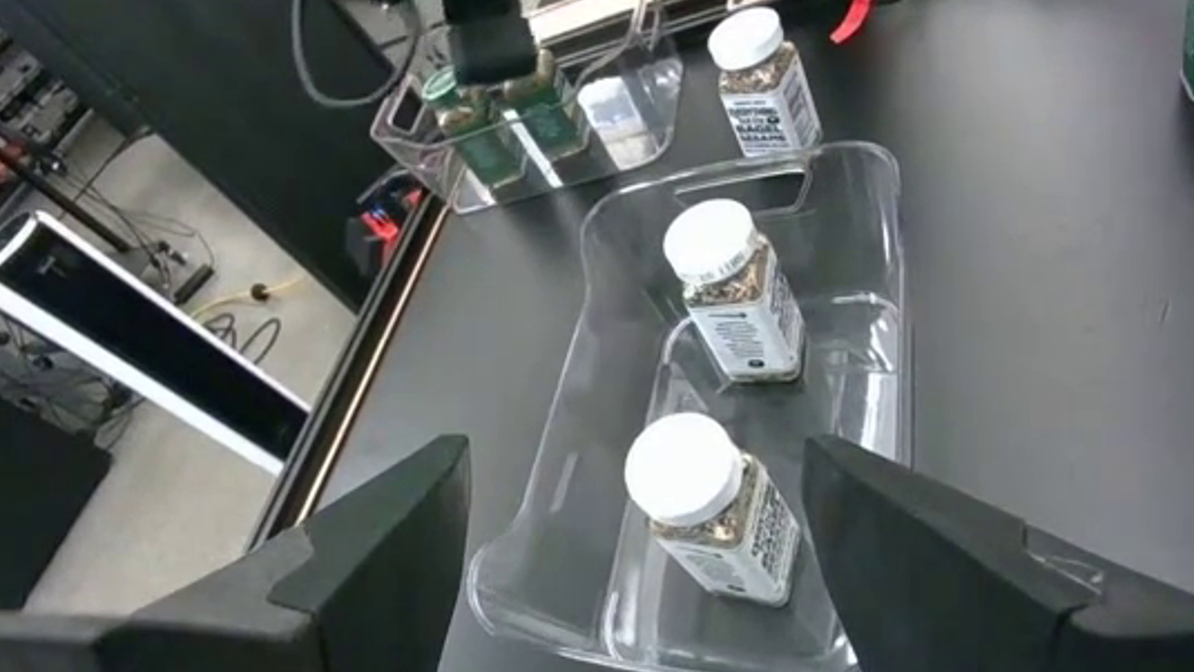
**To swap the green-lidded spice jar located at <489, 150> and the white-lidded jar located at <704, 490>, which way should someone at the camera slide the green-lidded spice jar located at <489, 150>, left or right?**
Right.

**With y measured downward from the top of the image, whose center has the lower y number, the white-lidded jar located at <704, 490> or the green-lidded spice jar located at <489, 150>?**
The green-lidded spice jar.

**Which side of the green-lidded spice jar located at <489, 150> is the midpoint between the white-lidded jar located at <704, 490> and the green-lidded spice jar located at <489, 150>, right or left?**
Right.

